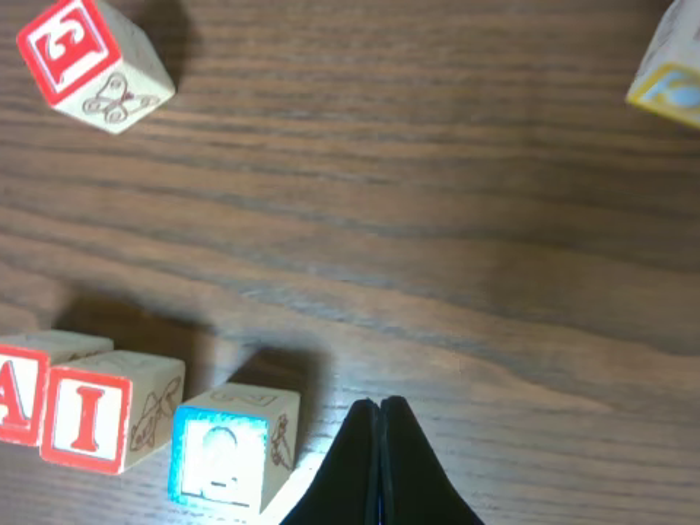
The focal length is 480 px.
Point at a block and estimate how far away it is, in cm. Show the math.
Position in the image: (104, 80)
Edge pixels: (45, 97), (142, 32)
Span in the image = √((142 − 45)² + (97 − 32)²) = 117 px
Actual span ≈ 4.0 cm
Distance from the camera = focal length × actual span ÷ span in the image = 480 × 4.0 ÷ 117 = 16.4 cm
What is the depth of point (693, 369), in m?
0.145
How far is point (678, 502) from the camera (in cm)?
14.4
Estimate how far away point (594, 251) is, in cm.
15.0
